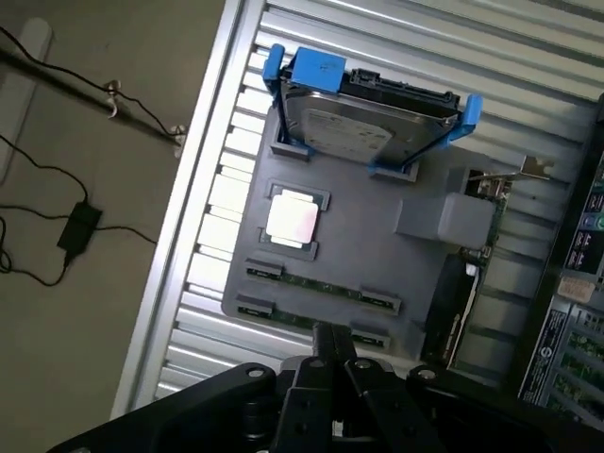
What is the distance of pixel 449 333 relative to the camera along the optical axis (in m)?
0.283

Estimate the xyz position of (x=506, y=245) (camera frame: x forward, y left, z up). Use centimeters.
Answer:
(35.4, -19.7, -1.4)

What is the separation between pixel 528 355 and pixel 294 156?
284 mm

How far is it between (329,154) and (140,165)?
3.298ft

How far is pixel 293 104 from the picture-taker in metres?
0.224

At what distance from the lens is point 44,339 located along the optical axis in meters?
1.206

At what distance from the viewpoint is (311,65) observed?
7.68 inches

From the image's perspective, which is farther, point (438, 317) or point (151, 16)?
point (151, 16)

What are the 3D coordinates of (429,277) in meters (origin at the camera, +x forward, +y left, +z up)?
(0.350, -0.121, -0.044)

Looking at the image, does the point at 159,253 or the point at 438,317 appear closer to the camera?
the point at 438,317

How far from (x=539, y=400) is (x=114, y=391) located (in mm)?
1262

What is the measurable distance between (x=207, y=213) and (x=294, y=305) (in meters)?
0.122

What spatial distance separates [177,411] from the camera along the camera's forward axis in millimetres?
85

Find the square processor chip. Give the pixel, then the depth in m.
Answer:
(293,219), 0.338 m

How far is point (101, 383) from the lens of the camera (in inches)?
47.64

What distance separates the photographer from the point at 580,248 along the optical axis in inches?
12.71

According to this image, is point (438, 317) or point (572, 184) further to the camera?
point (572, 184)

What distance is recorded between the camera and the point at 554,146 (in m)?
0.349

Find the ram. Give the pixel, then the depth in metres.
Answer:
[327,287], 0.344 metres
